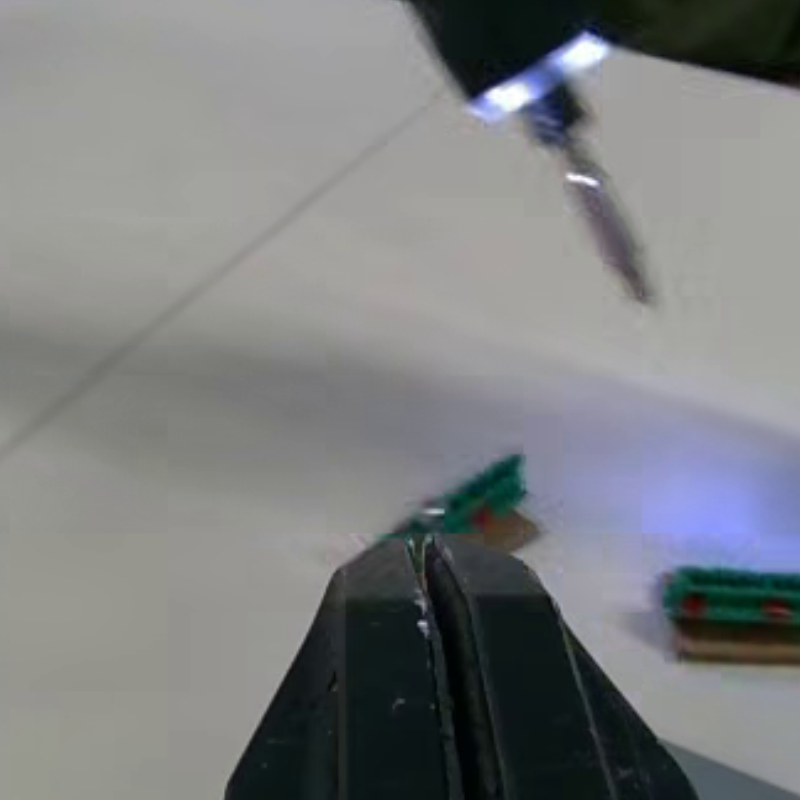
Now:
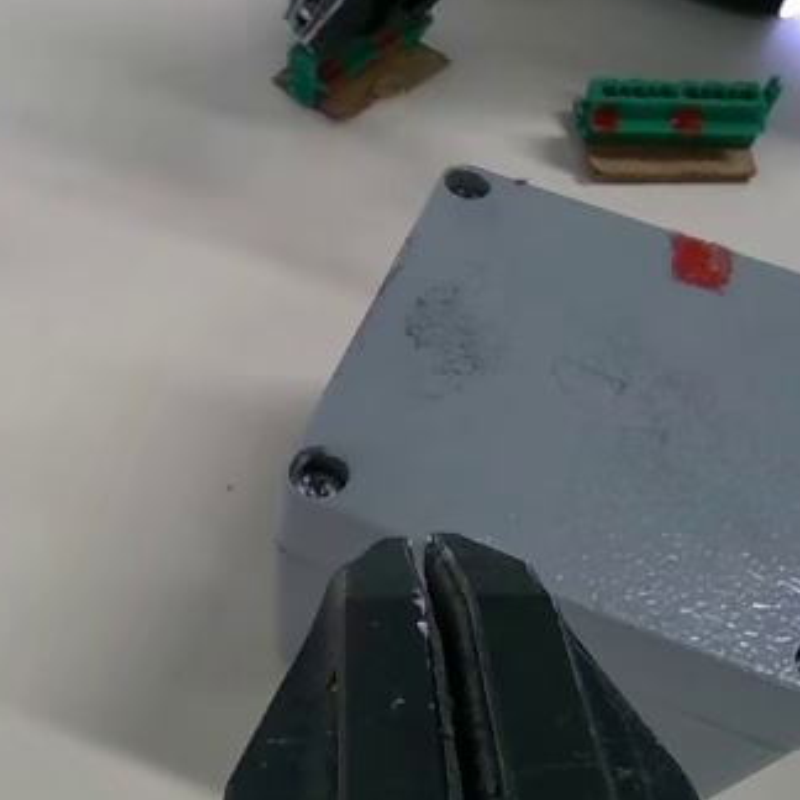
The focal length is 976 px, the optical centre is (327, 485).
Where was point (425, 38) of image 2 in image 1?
[520, 507]
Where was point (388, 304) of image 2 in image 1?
hidden
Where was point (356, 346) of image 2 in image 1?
out of view
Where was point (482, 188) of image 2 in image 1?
hidden
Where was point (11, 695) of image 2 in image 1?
out of view
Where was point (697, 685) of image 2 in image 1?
out of view
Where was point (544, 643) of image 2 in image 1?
on the gripper
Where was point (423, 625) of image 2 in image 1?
on the gripper
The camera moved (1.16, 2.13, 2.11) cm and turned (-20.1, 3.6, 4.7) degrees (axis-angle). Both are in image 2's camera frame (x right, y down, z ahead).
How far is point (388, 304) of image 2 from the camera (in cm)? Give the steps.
Match in image 1: hidden, so can't triangulate
Estimated depth ≈ 13.3 cm
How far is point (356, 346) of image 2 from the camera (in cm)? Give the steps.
Match in image 1: out of view, so can't triangulate
Estimated depth ≈ 13.0 cm
